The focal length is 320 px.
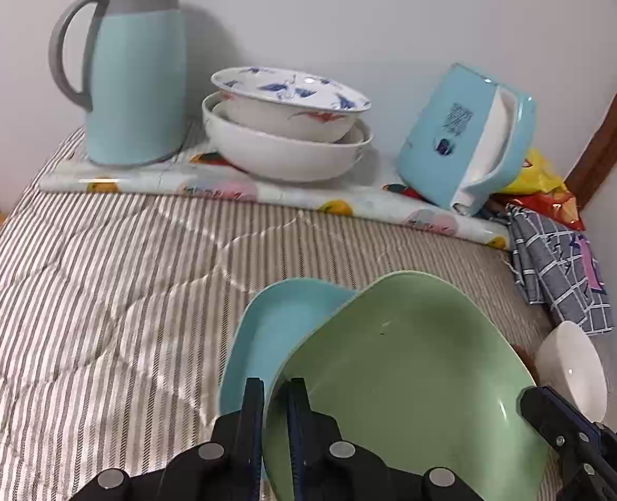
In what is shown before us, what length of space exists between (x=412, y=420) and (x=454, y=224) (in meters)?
0.301

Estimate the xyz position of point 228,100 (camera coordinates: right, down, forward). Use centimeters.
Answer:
(-7.7, -15.8, 30.3)

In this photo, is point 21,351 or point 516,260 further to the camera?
point 516,260

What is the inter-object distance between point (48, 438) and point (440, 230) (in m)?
0.444

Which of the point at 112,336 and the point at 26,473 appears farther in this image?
the point at 112,336

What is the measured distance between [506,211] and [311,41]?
14.24 inches

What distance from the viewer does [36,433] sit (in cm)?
13.3

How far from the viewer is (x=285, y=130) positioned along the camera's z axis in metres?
0.301

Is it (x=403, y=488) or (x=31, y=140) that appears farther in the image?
(x=31, y=140)

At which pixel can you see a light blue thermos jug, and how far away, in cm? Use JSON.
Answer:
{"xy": [137, 67], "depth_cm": 25.8}

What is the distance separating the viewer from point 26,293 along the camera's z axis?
0.198 meters

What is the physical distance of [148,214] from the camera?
291 millimetres

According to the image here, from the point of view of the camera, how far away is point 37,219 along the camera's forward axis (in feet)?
0.821

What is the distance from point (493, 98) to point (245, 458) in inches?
17.02

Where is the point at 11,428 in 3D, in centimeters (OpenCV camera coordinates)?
(-20.7, 11.4, 12.6)

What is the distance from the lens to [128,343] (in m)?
0.203

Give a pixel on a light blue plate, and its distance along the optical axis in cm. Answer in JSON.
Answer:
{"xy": [279, 324], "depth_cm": 23.1}

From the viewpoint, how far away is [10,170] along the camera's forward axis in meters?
0.398

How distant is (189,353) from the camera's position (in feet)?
0.694

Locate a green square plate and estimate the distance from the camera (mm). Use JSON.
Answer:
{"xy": [405, 382], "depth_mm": 149}
